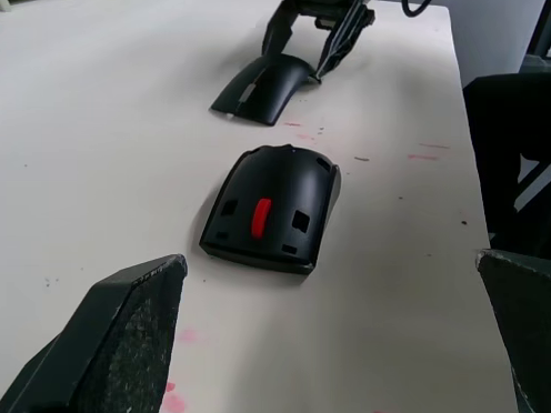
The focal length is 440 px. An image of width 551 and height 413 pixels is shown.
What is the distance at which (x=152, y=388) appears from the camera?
81 millimetres

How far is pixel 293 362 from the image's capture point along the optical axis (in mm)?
167

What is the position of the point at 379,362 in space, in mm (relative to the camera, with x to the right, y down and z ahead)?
(41, 61, 167)

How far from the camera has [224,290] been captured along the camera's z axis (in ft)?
0.649

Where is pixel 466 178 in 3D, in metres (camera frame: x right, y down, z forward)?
(0.124, -0.018, 0.281)

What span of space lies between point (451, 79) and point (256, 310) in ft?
1.127

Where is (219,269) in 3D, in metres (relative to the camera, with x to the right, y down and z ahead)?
(-0.026, 0.030, 0.209)

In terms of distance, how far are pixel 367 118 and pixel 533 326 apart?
288 mm

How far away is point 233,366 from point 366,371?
0.166 ft

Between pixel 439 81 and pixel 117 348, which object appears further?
pixel 439 81

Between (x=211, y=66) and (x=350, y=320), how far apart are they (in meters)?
0.324

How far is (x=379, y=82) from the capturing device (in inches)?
16.15

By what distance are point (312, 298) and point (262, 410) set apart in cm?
5.7

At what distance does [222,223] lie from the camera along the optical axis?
0.698 feet

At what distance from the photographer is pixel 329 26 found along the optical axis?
1.396 ft

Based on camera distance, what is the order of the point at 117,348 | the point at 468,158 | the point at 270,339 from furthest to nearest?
the point at 468,158 → the point at 270,339 → the point at 117,348

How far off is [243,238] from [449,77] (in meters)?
0.324

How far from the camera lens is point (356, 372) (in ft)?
0.538

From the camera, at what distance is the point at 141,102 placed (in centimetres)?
36.2

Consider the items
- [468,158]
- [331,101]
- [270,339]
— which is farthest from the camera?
[331,101]

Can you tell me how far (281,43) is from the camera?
41.6cm

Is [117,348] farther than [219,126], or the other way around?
[219,126]

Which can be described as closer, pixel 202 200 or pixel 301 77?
pixel 202 200
